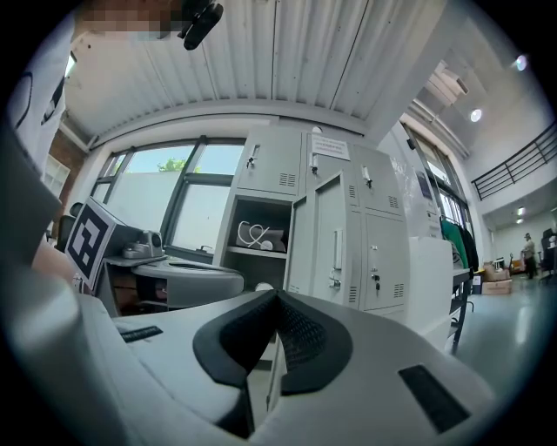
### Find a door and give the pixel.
(x=335, y=249)

